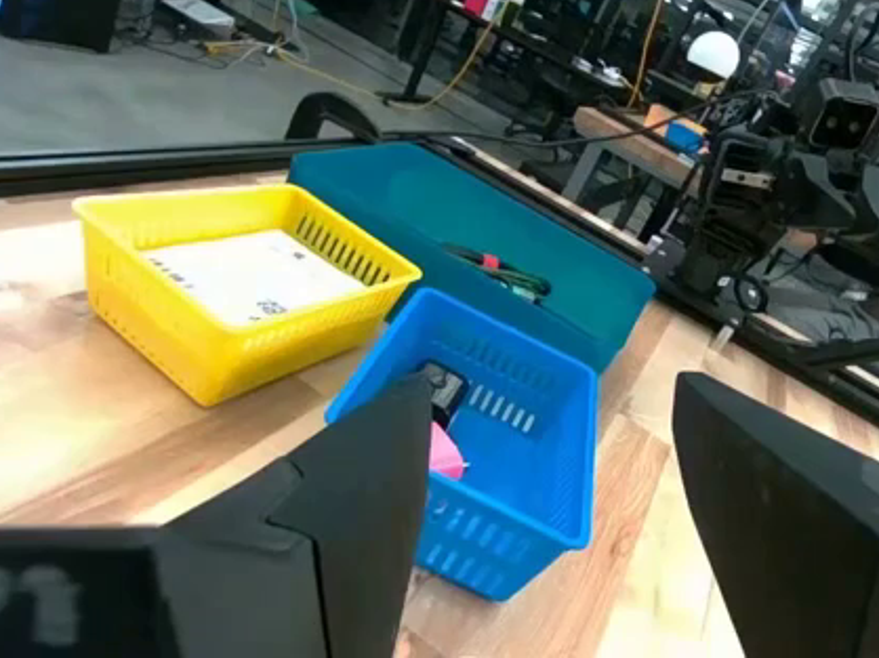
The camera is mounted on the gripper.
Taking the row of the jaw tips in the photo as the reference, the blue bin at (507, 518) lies below it.
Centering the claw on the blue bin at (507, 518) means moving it 0.3 inches to the left and 4.6 inches down.
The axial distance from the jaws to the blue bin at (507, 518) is 4.6 inches.
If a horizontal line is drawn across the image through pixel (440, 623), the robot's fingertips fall above it.
